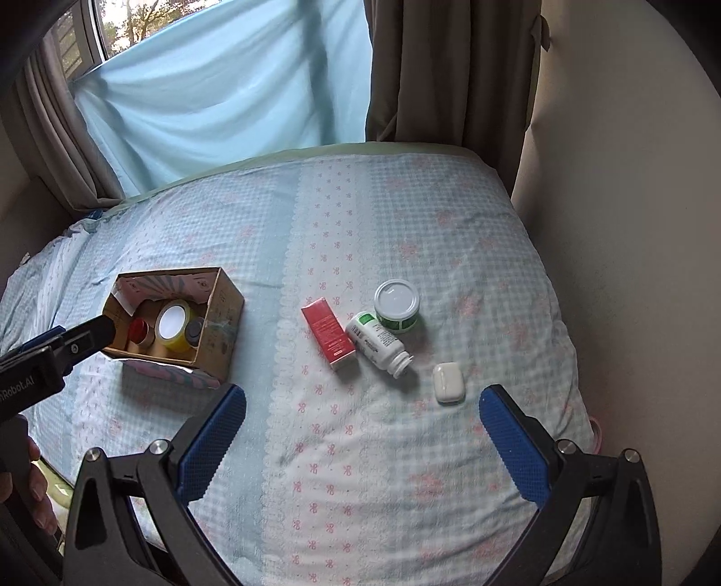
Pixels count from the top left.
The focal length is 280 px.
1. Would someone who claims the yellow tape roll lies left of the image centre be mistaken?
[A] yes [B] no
[B] no
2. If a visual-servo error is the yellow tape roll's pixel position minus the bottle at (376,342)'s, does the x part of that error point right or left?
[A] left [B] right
[A] left
